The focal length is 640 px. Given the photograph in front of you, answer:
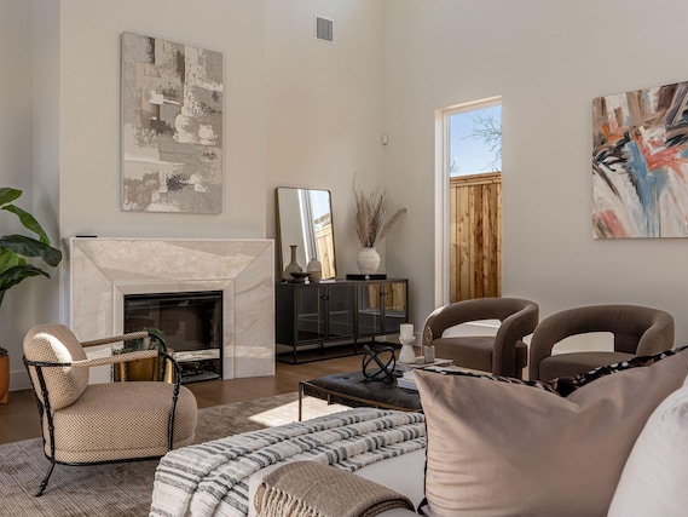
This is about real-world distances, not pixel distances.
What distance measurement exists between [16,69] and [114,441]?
11.4 ft

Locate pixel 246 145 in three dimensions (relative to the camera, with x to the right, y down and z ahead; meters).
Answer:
(-0.85, -0.98, 5.57)

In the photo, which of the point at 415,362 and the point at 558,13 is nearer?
the point at 415,362

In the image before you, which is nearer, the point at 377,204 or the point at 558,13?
the point at 558,13

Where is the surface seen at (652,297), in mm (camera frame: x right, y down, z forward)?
(2496, 313, 5280)

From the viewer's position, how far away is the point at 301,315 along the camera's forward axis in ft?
20.2

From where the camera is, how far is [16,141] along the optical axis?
196 inches

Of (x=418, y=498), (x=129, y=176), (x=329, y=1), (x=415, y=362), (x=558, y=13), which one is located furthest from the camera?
(x=329, y=1)

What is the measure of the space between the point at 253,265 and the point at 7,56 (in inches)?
98.9

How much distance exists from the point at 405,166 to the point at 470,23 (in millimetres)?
1635

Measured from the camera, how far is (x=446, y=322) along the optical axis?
513cm

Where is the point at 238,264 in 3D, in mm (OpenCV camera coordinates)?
(-889, 51, 5417)

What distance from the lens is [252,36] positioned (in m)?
5.62

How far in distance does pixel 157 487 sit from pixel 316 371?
3.93m

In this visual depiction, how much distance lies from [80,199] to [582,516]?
4.39m

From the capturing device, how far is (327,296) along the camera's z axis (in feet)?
20.8

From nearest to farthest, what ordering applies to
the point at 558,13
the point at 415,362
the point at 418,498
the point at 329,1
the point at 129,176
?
the point at 418,498 < the point at 415,362 < the point at 129,176 < the point at 558,13 < the point at 329,1

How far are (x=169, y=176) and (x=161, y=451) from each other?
8.96 feet

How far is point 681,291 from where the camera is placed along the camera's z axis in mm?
5108

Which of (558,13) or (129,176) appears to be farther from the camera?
(558,13)

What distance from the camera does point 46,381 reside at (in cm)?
284

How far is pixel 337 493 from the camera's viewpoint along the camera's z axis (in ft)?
4.41

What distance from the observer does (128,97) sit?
4.90m
